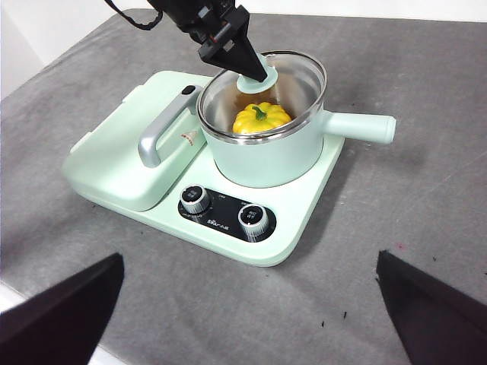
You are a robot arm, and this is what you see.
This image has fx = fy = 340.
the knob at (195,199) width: 0.033 metres
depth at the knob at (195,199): 0.424 metres
